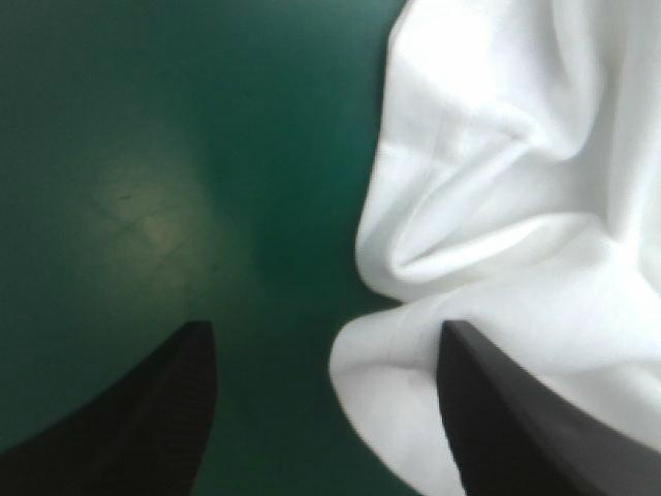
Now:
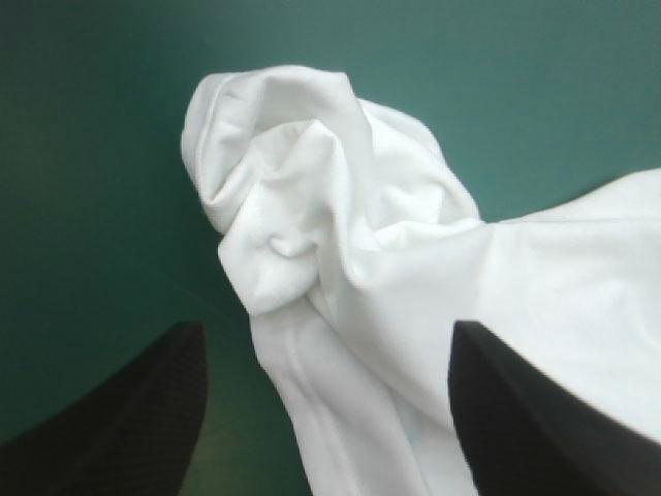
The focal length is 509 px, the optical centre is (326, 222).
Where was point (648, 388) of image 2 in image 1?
out of view
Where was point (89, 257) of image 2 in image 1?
out of view
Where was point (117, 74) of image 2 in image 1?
out of view
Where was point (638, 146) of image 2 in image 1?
out of view
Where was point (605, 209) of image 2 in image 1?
out of view
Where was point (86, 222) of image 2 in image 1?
out of view
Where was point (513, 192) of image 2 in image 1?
out of view
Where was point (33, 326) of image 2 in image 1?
out of view
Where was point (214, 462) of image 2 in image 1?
out of view
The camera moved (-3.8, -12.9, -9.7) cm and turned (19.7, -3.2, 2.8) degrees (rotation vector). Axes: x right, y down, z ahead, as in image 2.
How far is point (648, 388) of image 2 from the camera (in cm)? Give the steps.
Same point in image 1: out of view, so can't triangulate
Estimated depth: about 23.4 cm
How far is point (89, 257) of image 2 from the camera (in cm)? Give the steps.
Same point in image 1: out of view, so can't triangulate
Estimated depth: about 24.7 cm
